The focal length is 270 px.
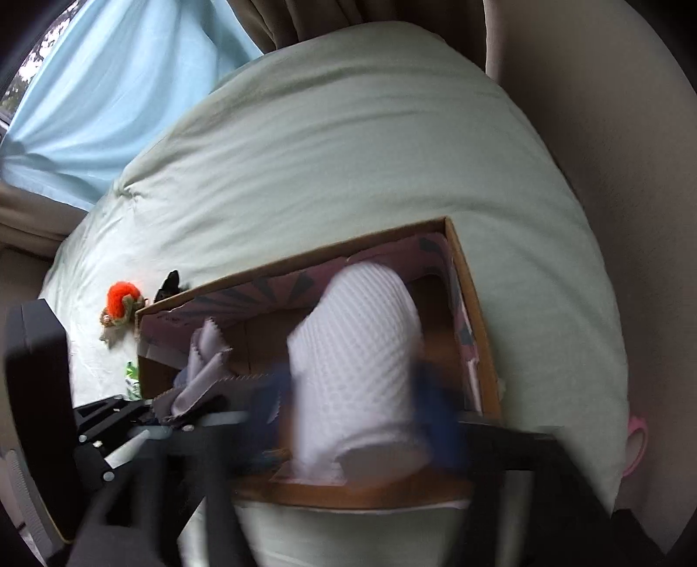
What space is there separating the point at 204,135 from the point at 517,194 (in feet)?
1.722

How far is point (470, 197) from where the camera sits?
234 millimetres

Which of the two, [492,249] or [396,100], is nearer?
[492,249]

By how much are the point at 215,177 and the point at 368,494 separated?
45.0cm

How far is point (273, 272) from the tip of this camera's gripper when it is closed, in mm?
91

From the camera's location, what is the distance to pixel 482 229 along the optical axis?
0.226 m

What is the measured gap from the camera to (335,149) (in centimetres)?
29.6

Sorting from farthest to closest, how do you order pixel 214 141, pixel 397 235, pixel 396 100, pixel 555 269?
pixel 214 141 > pixel 396 100 > pixel 555 269 > pixel 397 235

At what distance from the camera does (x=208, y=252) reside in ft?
1.093

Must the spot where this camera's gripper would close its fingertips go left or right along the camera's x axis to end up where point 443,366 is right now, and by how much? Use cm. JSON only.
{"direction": "right", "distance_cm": 7.9}

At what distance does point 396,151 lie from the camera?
270mm

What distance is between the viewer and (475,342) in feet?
0.426

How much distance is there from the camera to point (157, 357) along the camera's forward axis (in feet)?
0.764

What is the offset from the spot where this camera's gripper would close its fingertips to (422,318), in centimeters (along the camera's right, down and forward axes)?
(6.2, -2.0, 9.2)

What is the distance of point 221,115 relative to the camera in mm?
373

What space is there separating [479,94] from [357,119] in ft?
0.582

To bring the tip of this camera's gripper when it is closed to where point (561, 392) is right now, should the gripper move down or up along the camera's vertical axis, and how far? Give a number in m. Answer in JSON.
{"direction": "down", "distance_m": 0.049}

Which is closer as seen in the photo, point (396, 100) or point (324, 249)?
point (324, 249)

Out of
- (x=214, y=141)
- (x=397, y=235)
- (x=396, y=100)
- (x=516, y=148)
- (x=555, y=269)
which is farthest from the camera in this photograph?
(x=214, y=141)

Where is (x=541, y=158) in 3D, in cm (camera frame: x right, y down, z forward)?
(22.3, -16.3, 21.4)

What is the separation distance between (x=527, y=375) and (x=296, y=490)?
0.213m

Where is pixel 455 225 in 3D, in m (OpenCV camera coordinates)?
(0.104, -0.071, 0.235)

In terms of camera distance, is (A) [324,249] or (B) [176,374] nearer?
(A) [324,249]

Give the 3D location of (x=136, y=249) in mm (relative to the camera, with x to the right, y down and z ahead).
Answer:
(-432, -102, 410)

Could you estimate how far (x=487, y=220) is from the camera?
22.5 centimetres

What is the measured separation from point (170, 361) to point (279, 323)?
0.140 metres

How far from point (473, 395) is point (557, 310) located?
0.137 meters
